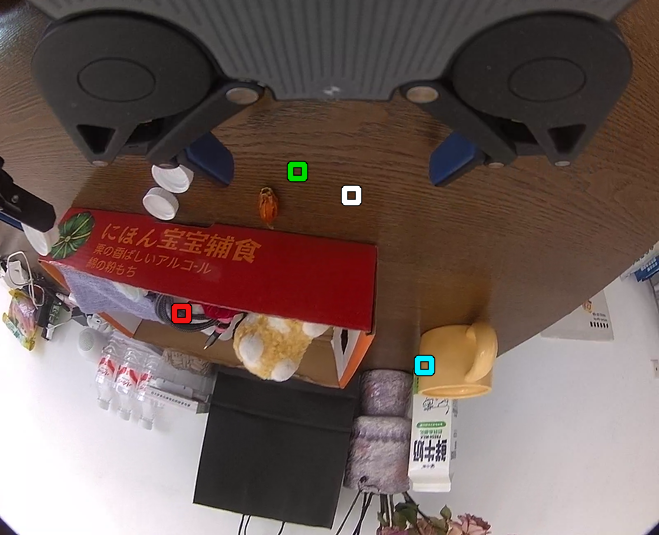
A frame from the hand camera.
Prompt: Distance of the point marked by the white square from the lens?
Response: 19.5 cm

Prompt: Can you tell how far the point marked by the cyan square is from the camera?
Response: 35.0 cm

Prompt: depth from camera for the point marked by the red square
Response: 26.8 cm

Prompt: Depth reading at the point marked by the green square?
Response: 18.4 cm

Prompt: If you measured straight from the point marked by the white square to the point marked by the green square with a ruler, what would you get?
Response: 3.8 cm

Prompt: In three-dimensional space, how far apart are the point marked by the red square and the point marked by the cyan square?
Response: 28.3 cm

